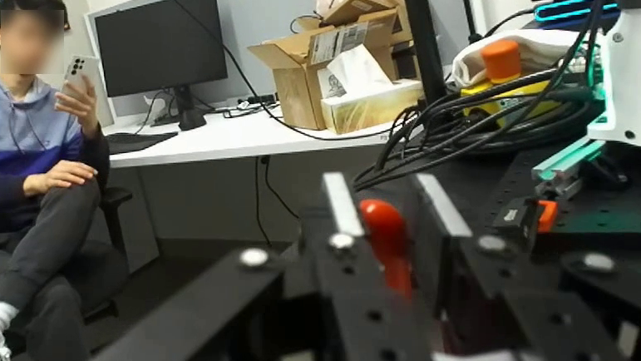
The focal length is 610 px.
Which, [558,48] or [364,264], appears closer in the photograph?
[364,264]

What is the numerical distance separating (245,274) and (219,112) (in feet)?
7.272

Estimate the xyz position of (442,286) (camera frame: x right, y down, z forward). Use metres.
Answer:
(0.028, 0.024, 0.145)

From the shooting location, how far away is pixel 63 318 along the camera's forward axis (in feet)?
4.421

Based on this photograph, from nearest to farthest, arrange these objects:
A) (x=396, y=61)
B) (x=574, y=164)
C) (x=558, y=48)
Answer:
(x=574, y=164)
(x=558, y=48)
(x=396, y=61)

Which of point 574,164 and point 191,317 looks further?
point 574,164

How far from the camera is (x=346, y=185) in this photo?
160 mm

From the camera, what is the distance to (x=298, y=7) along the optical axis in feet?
7.185

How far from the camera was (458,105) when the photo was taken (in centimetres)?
69.6

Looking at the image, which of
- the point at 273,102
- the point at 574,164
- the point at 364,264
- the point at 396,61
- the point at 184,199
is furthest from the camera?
the point at 184,199

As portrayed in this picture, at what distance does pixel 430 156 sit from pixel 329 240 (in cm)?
57.3

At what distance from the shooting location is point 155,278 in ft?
8.894

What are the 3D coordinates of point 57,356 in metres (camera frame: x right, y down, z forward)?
(-0.589, 0.394, 1.343)

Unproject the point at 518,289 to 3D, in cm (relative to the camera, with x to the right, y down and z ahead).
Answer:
(3.4, 1.9, 11.1)

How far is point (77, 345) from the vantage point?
1375 millimetres

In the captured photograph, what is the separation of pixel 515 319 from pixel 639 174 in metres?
0.458

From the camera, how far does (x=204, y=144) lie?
1.745 meters

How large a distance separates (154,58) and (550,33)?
1908mm

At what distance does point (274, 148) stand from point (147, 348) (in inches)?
56.27

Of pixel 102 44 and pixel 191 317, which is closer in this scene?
pixel 191 317

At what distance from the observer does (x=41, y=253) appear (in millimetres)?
1354

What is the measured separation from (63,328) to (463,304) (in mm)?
1390

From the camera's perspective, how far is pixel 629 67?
49.3cm
